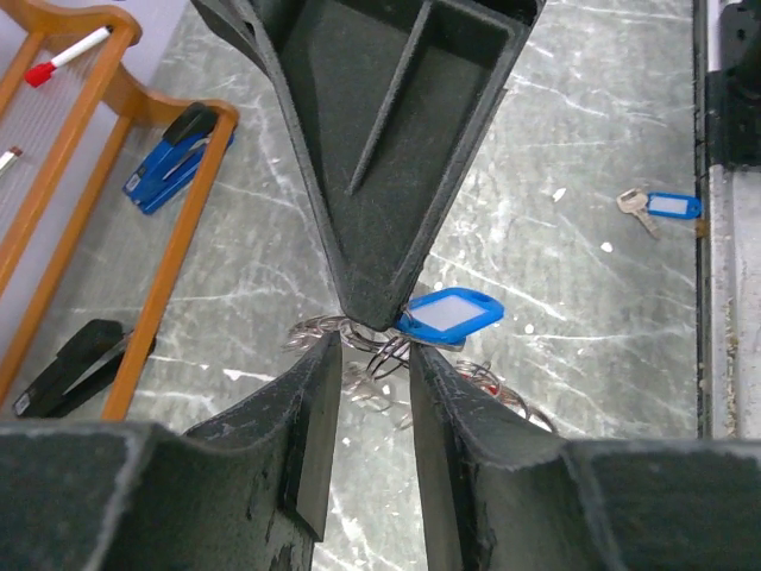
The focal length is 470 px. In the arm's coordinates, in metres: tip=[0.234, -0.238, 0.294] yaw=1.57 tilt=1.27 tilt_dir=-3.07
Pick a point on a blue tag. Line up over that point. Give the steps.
Blue tag: at (445, 315)
Going straight down, the gripper lands at: (383, 347)
Error right in the picture ≈ 0.022 m
Error up in the picture ≈ 0.006 m
Picture right, in the arm's axes = (cos(yaw), sin(yaw)) = (cos(1.57), sin(1.57)) = (0.001, 1.000)
Picture up, in the arm's axes = (-sin(yaw), cos(yaw)) = (-1.000, 0.001)
Move = error right × picture right + error up × picture up = 0.022 × (0.001, 1.000) + 0.006 × (-1.000, 0.001) = (-0.006, 0.022) m
Target = tip + move = (0.234, -0.238) + (-0.006, 0.022) = (0.228, -0.216) m
Length of the move = √((-0.006)² + 0.022²) = 0.023 m
Lined up before moving (within 0.02 m)? 0.023 ≥ 0.02, so no
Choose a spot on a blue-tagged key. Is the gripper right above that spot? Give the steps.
Blue-tagged key: at (683, 207)
Going straight down, the gripper lands at: (383, 347)
Error right in the picture ≈ 0.212 m
Error up in the picture ≈ 0.193 m
Picture right, in the arm's axes = (cos(yaw), sin(yaw)) = (cos(1.57), sin(1.57)) = (0.001, 1.000)
Picture up, in the arm's axes = (-sin(yaw), cos(yaw)) = (-1.000, 0.001)
Move = error right × picture right + error up × picture up = 0.212 × (0.001, 1.000) + 0.193 × (-1.000, 0.001) = (-0.193, 0.212) m
Target = tip + move = (0.234, -0.238) + (-0.193, 0.212) = (0.041, -0.026) m
Length of the move = √((-0.193)² + 0.212²) = 0.287 m
Lined up (within 0.02 m)? 0.287 ≥ 0.02, so no
